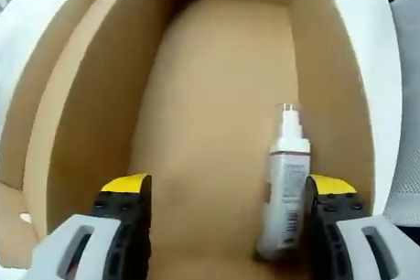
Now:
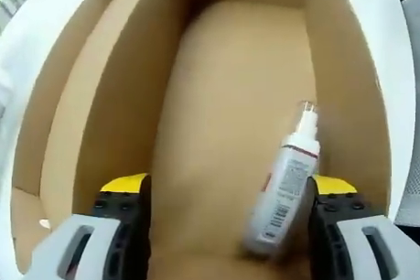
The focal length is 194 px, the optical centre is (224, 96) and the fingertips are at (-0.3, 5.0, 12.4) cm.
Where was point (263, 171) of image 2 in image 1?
[252, 170]
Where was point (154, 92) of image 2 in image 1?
[134, 87]
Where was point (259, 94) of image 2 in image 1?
[241, 92]
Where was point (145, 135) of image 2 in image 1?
[122, 131]
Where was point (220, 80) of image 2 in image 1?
[201, 76]
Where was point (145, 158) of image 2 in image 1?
[123, 155]
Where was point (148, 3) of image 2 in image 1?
out of view
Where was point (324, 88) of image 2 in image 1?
[307, 88]
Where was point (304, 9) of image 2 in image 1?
[289, 7]
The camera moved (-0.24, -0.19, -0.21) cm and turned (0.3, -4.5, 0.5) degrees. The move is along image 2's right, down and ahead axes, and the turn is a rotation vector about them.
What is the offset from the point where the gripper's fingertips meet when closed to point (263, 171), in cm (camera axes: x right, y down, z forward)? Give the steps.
Match in image 1: (252, 170)
Lens distortion: small
With the camera's turn undone = (252, 170) rotated by (-0.3, 4.5, -0.5) degrees = (269, 172)
Disparity in x = 269 - 263 = 6 px, too small to triangulate
Depth ~ 14.8 cm
Right of the camera ~ 3.2 cm
Down from the camera ~ 6.1 cm
Offset = (right, down, depth) - fingertips = (3.2, 6.1, 14.8) - (-0.3, 5.0, 12.4) = (3.5, 1.1, 2.4) cm
Is that point where the fingertips would close? no
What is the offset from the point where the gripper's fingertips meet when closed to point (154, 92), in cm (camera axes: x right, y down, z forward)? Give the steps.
Match in image 1: (134, 87)
Lens distortion: small
With the camera's turn undone = (134, 87) rotated by (-0.3, 4.5, -0.5) degrees = (152, 89)
Disparity in y = 89 - 92 = -3 px, too small to triangulate
Depth ~ 15.8 cm
Right of the camera ~ -6.0 cm
Down from the camera ~ -0.3 cm
Offset = (right, down, depth) - fingertips = (-6.0, -0.3, 15.8) - (-0.3, 5.0, 12.4) = (-5.7, -5.3, 3.4) cm
Is that point where the fingertips would close? no
